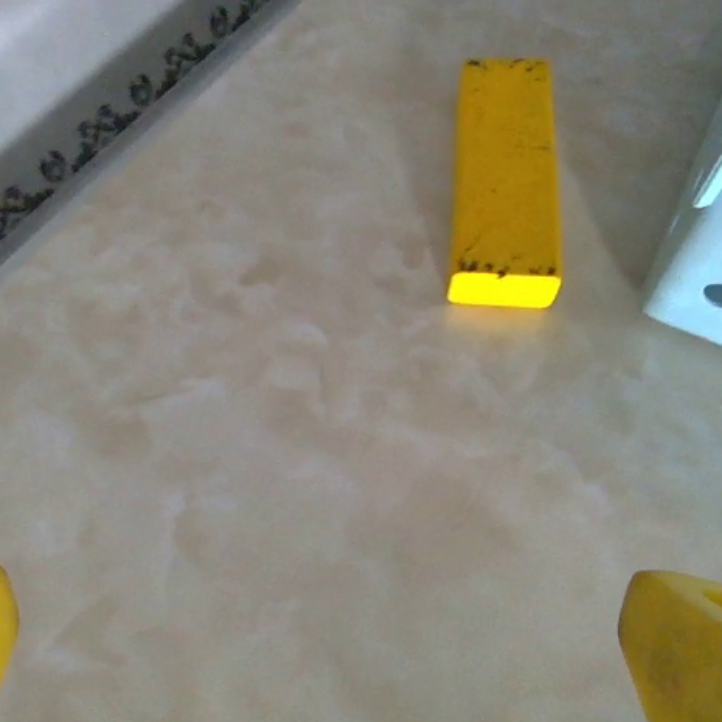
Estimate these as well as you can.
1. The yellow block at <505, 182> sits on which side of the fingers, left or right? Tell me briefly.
right
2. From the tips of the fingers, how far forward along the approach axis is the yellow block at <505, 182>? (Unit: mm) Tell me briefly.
Roughly 120 millimeters.
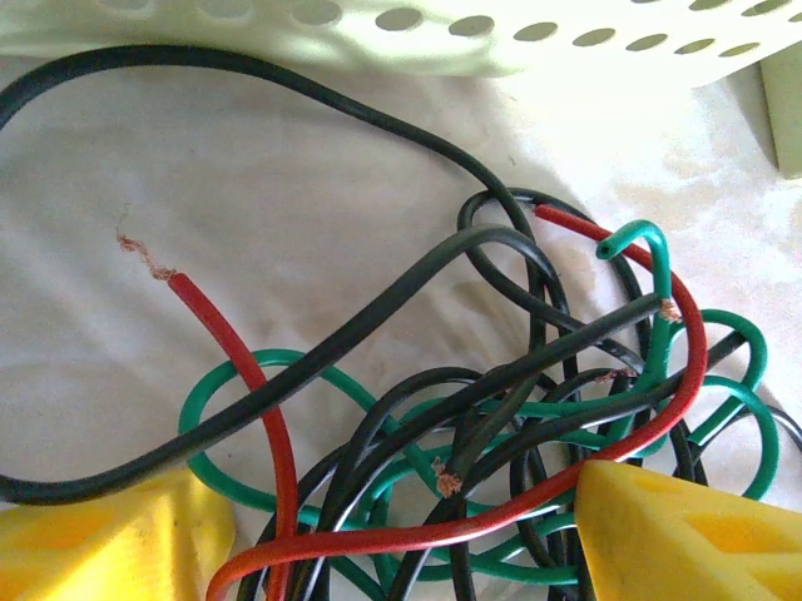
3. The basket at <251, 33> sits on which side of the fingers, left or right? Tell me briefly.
left
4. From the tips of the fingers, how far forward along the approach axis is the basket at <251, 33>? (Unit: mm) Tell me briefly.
Roughly 27 millimeters.
